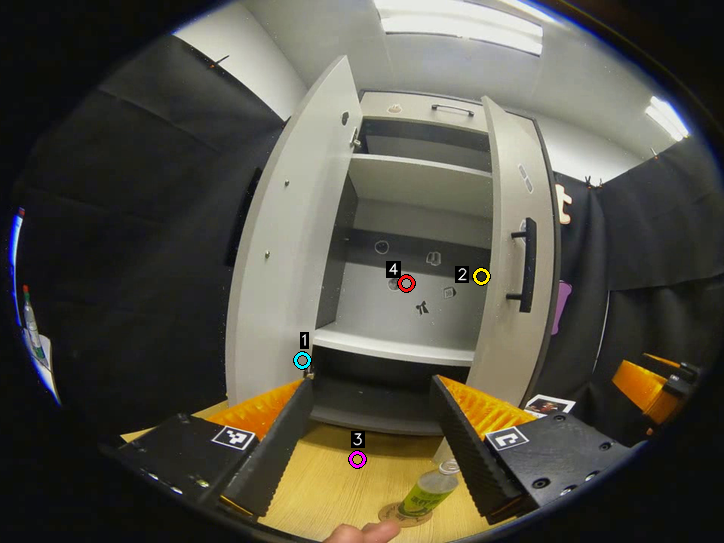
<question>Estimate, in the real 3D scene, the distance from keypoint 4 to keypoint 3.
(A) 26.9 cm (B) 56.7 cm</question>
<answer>B</answer>
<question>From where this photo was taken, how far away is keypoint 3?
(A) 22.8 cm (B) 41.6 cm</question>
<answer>B</answer>
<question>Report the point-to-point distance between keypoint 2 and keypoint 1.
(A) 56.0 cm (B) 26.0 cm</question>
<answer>A</answer>
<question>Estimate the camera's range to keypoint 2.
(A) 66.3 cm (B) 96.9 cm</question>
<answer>A</answer>
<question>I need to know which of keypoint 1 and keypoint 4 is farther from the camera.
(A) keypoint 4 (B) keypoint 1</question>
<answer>A</answer>
